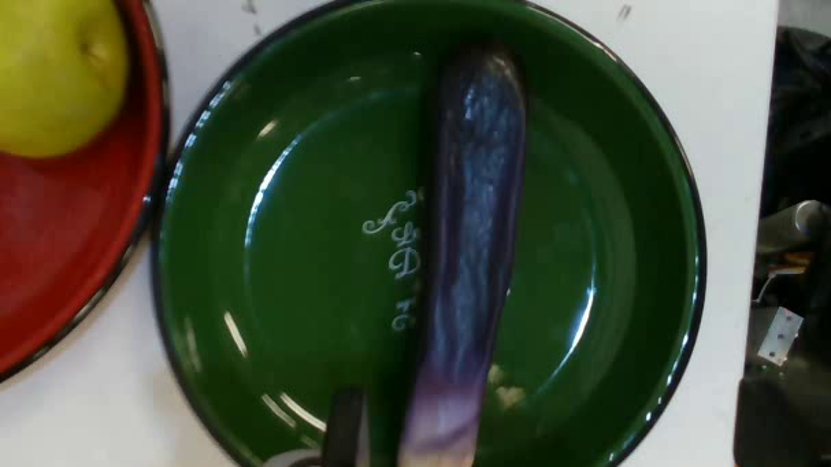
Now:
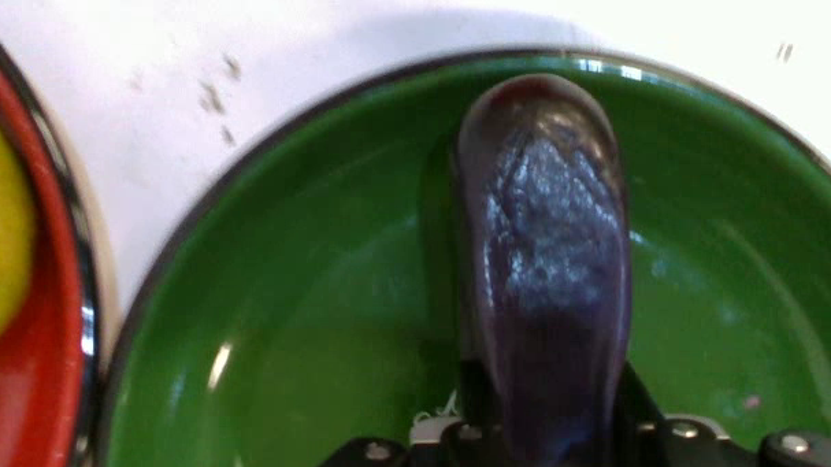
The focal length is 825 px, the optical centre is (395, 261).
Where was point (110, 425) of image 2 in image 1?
[171, 194]
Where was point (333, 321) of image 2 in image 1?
[317, 158]
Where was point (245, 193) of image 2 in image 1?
[270, 58]
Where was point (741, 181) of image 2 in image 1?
[585, 88]
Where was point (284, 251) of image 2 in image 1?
[289, 107]
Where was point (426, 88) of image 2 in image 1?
[391, 4]
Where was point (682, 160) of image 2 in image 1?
[550, 72]
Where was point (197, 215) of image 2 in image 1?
[239, 67]
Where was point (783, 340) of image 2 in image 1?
[606, 198]
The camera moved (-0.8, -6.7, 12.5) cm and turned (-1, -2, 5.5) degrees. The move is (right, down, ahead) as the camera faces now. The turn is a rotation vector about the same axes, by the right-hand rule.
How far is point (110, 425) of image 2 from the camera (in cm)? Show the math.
In image 1: (171, 194)
Lens distortion: small
With the camera's turn undone = (171, 194) rotated by (1, 2, -5.5) degrees = (195, 200)
Parallax in y = 200 - 425 = -225 px
Pixels from centre = 200 - 261 = -61 px
Depth = (focal length × move down - pixels from centre × move ahead) / parallax = (825 × (-6.7) - (-61) × 12.5) / (-225) = (-5527.5 - (-762.5)) / (-225) = -4765 / (-225) = 21.2 cm
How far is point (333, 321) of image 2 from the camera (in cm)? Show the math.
In image 1: (317, 158)
Lens distortion: small
With the camera's turn undone = (317, 158) rotated by (1, 2, -5.5) degrees = (336, 150)
Parallax in y = 150 - 321 = -171 px
Pixels from centre = 150 - 261 = -111 px
Depth = (focal length × move down - pixels from centre × move ahead) / parallax = (825 × (-6.7) - (-111) × 12.5) / (-171) = (-5527.5 - (-1387.5)) / (-171) = -4140 / (-171) = 24.2 cm
